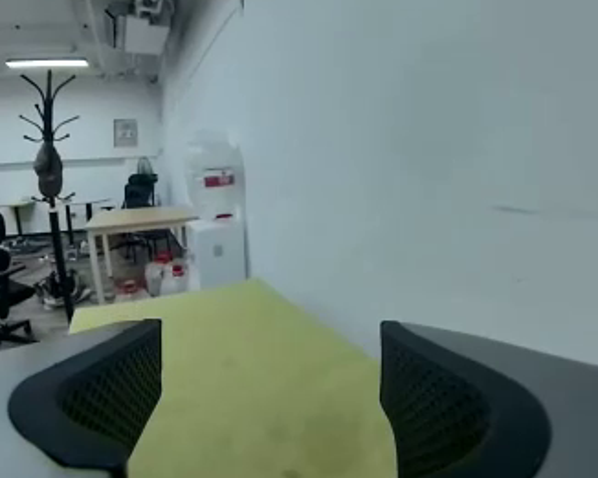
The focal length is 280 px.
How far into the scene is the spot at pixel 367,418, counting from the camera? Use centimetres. 41 cm
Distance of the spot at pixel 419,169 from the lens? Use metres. 0.60 m
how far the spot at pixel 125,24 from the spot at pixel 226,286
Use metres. 3.11 m
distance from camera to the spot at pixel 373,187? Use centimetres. 73 cm
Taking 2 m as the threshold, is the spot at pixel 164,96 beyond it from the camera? yes
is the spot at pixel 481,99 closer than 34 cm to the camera no
